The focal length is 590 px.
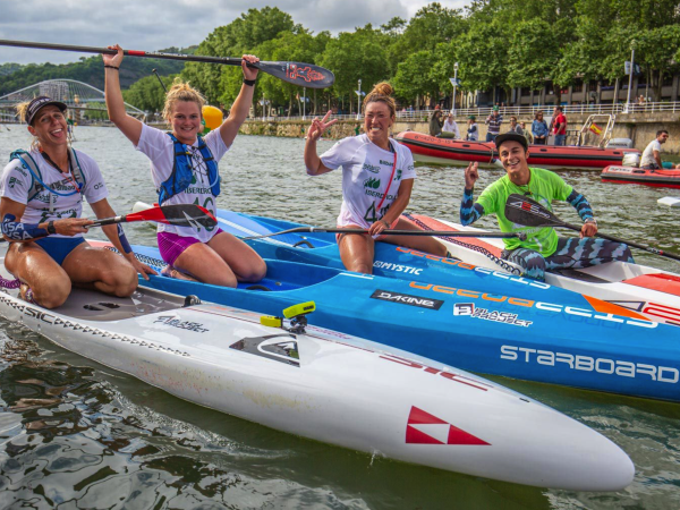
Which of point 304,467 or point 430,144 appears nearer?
point 304,467

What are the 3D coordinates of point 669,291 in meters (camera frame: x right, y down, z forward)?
(2.70, 0.30, 4.81)

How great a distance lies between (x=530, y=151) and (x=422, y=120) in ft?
83.7

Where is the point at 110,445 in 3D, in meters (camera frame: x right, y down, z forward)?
(-1.30, 1.08, 3.32)

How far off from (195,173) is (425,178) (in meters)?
13.5

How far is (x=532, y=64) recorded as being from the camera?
39.9m

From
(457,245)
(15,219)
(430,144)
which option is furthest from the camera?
(430,144)

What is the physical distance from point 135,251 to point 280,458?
381 cm

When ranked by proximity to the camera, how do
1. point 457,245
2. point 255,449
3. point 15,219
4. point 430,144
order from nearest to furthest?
1. point 255,449
2. point 15,219
3. point 457,245
4. point 430,144

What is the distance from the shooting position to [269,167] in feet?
74.8

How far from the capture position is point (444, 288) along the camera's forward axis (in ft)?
14.9

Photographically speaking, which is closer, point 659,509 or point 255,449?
point 659,509

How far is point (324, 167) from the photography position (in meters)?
5.05

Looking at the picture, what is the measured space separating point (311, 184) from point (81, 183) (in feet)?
41.2

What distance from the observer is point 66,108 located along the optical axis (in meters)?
4.44

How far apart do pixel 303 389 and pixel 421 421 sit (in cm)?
69

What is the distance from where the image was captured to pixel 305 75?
5664 mm

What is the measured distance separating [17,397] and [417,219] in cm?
449

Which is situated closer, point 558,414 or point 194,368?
point 558,414

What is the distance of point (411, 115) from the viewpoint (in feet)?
152

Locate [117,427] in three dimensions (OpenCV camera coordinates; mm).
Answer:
(-1338, 1038, 3520)

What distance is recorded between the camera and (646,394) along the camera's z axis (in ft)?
12.4

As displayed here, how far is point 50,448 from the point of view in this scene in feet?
10.8
